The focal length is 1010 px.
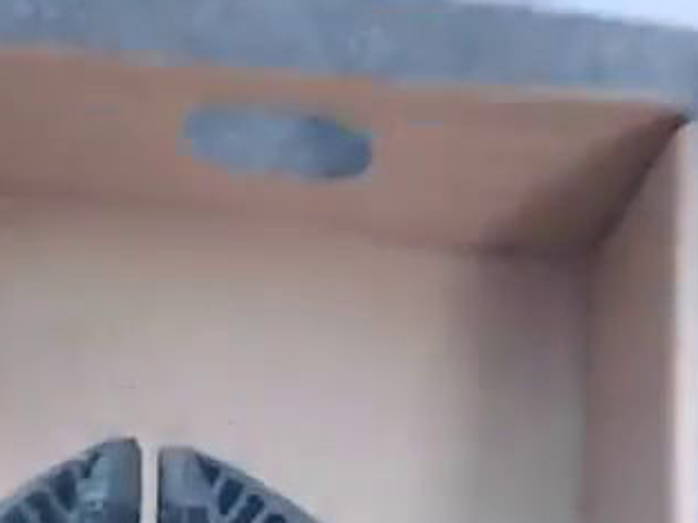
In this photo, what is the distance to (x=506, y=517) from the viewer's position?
0.25 metres

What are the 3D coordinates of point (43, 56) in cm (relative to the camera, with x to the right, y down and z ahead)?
(-7.1, -4.8, 23.3)

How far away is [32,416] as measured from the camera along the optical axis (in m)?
0.27

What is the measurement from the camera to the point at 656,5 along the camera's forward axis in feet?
1.00

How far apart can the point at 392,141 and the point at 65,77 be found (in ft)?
0.26

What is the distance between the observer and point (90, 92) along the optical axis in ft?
0.80

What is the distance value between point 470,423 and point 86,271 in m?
0.11

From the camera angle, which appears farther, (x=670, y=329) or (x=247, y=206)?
(x=247, y=206)

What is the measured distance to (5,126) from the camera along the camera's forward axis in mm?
260

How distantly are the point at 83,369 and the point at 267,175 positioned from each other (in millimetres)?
73

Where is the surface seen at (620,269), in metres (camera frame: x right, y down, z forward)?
(0.064, 0.002, 0.251)

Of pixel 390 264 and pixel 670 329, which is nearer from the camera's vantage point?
pixel 670 329

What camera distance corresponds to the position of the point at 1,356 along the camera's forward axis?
27.1 cm

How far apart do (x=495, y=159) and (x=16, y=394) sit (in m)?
0.14

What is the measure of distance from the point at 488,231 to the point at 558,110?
54mm

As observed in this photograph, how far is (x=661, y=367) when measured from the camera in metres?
0.21

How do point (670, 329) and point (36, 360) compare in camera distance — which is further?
point (36, 360)

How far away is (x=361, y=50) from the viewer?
0.31m

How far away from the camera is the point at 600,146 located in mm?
237

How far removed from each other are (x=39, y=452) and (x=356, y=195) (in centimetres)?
10.8

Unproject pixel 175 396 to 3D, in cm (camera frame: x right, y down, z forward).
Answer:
(-4.6, 3.6, 26.8)
